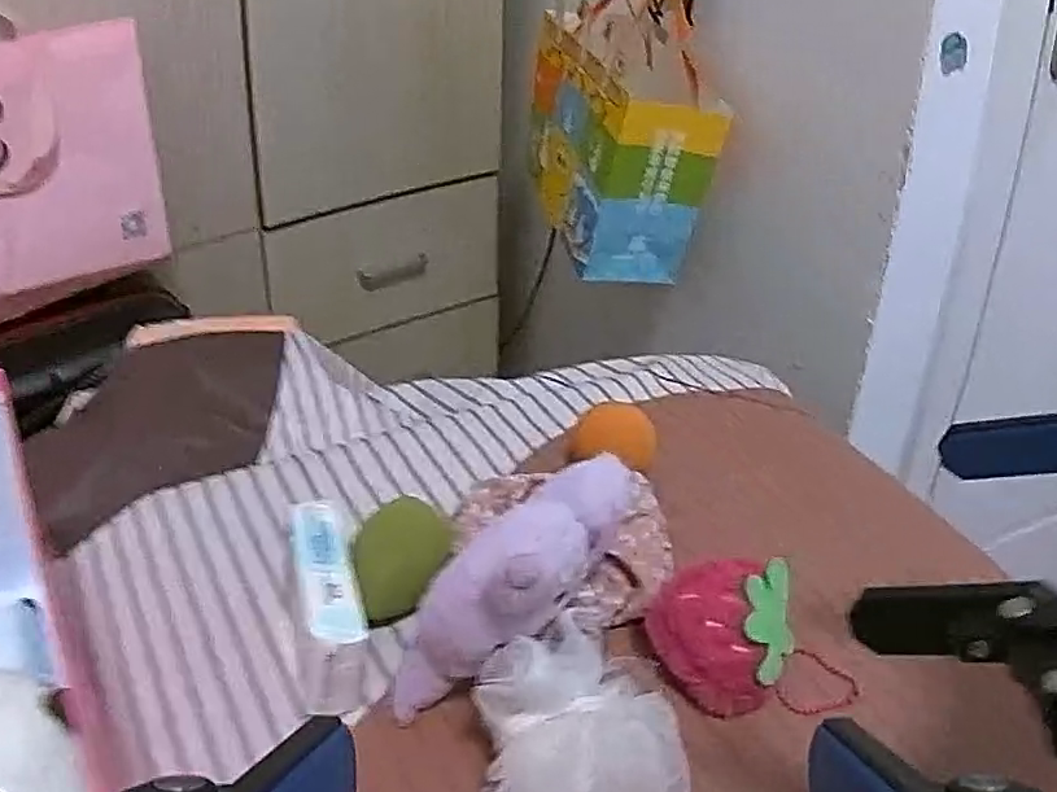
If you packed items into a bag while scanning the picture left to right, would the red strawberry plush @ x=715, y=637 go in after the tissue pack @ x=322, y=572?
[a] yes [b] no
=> [a]
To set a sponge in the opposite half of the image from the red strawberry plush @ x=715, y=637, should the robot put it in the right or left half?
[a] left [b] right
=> [a]
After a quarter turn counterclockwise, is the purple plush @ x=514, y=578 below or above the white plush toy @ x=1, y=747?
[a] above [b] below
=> [a]
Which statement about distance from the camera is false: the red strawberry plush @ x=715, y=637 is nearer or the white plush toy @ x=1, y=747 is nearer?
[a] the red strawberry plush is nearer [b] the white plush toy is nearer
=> [a]
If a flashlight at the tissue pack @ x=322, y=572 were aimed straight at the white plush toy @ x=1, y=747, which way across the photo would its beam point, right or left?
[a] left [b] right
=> [a]
